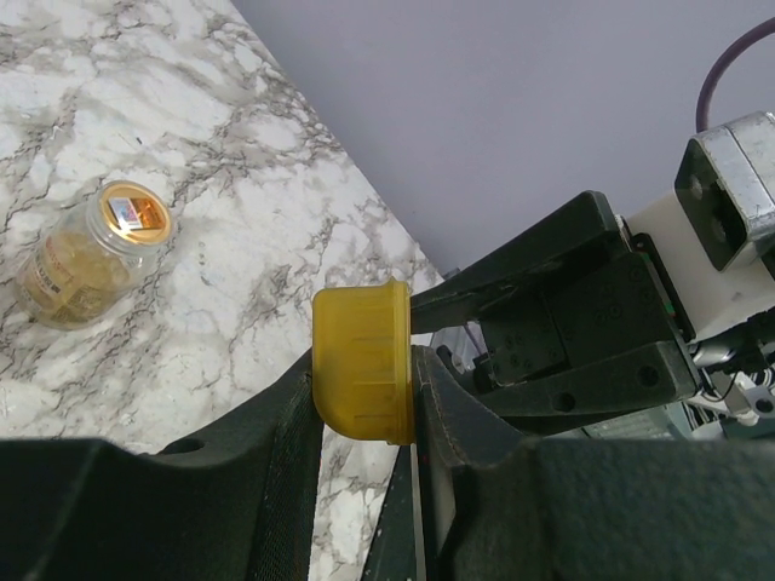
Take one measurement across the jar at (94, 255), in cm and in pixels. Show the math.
Actual size ≈ 4.9 cm
Edges: (63, 220), (127, 292)
Size in the image = √((127 − 63)² + (292 − 220)²) = 96 px
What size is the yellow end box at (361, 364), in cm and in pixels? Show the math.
Actual size ≈ 3.6 cm
Edges: (359, 287), (363, 439)
Size in the image = √((363 − 359)² + (439 − 287)²) = 152 px
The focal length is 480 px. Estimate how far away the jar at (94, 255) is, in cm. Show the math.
Depth = focal length × actual size / size in the image = 480 × 4.9 / 96 = 24.5 cm
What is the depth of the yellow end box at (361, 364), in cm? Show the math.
Depth = focal length × actual size / size in the image = 480 × 3.6 / 152 = 11.4 cm
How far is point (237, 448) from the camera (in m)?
0.07
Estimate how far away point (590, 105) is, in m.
0.64
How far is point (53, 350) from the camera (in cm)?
27.1
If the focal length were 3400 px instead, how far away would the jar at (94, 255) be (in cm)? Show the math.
Depth = focal length × actual size / size in the image = 3400 × 4.9 / 96 = 173.5 cm
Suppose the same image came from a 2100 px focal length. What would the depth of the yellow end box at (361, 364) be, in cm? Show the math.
Depth = focal length × actual size / size in the image = 2100 × 3.6 / 152 = 49.7 cm
